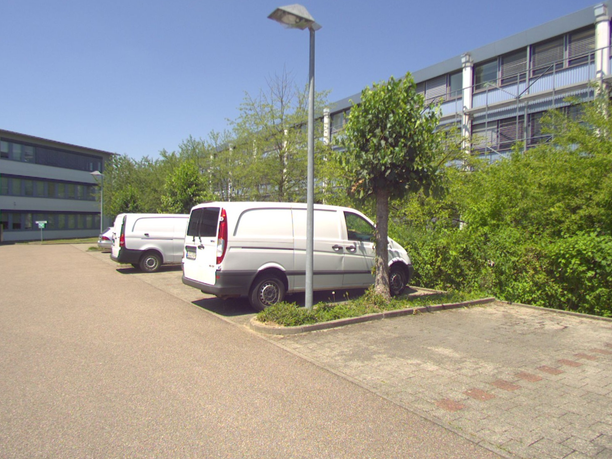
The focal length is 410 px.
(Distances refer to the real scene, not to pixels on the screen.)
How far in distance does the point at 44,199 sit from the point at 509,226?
145ft

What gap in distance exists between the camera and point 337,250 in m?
7.90

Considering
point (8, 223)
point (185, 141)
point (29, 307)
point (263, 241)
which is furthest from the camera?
point (8, 223)

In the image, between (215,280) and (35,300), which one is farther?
(35,300)

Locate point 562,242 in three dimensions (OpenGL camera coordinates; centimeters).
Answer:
(469, -23, -779)

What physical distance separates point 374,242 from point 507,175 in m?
4.16

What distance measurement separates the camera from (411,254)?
976cm

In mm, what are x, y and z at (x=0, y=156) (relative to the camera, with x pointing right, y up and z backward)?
(-27689, 6441, -35964)

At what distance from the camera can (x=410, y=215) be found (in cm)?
1238

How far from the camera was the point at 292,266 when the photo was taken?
726 cm

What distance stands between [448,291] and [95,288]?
8.28 m

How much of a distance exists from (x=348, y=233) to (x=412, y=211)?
4711 mm

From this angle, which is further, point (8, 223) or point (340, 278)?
point (8, 223)

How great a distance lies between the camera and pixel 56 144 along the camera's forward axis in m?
40.7

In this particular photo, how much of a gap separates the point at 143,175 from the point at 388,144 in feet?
126

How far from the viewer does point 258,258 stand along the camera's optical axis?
6.87m

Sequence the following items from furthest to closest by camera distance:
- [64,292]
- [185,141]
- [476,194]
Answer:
[185,141] → [476,194] → [64,292]

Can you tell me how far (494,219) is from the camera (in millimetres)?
10224

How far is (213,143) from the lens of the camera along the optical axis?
3499 cm

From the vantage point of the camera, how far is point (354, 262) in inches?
320

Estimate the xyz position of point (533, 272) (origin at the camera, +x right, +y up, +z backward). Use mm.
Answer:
(4214, -767, -7887)

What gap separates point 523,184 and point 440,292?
11.2 ft

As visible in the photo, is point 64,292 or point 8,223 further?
point 8,223
